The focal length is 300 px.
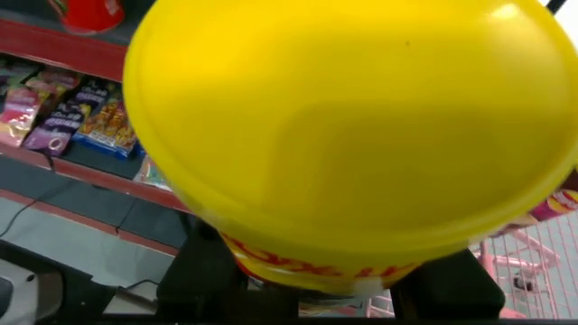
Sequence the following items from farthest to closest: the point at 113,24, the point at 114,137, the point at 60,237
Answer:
the point at 60,237 → the point at 114,137 → the point at 113,24

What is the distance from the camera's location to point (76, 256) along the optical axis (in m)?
1.07

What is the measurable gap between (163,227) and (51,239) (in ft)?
1.44

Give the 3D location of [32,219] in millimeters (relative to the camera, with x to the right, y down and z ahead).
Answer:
(-962, 212, 1132)

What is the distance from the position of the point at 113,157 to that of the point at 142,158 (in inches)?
2.70

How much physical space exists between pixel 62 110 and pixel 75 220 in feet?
1.64

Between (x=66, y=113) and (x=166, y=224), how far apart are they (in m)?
0.47

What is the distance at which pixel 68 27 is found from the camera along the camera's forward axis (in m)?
0.32

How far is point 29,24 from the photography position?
339mm

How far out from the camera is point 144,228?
3.449 feet

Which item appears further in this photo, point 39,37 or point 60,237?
point 60,237

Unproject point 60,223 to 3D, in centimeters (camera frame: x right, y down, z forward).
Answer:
(-85.2, 22.4, 112.3)

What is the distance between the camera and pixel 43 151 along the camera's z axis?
73.6 centimetres

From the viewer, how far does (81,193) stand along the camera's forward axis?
1.11m

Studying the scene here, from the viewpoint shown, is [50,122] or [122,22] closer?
[122,22]

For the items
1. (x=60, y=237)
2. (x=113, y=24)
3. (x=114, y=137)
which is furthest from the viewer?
(x=60, y=237)

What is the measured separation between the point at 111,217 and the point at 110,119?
0.48m

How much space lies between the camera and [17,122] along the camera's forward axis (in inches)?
30.67

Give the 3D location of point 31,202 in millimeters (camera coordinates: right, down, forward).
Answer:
(-951, 144, 1110)

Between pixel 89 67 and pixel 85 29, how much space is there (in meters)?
0.04

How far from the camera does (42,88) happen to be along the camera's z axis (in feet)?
2.70

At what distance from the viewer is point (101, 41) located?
322 mm
